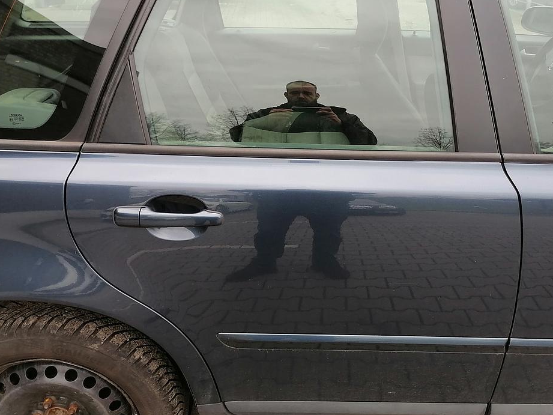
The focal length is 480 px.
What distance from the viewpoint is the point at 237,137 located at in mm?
1359

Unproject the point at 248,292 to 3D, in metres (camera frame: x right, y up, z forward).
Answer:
(-0.08, -0.24, 1.37)

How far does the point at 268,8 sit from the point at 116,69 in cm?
48

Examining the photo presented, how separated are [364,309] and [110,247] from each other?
2.38ft

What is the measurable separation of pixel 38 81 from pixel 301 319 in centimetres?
102

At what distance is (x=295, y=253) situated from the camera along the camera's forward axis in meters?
1.31

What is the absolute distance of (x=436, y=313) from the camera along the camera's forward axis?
4.48ft

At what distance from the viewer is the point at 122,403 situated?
5.20 ft

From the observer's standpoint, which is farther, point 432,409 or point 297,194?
point 432,409

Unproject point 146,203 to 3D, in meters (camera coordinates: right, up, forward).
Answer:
(-0.34, 0.01, 1.29)

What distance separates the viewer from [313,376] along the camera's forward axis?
1469mm

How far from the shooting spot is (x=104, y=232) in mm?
1315

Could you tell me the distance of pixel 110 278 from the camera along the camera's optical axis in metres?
1.36

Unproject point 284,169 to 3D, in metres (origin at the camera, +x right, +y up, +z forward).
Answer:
(0.02, 0.10, 1.29)

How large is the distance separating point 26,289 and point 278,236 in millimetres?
721

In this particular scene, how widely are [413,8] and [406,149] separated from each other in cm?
42

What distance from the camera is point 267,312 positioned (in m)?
1.39

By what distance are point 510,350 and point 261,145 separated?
94 cm

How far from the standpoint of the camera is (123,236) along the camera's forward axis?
4.31 feet
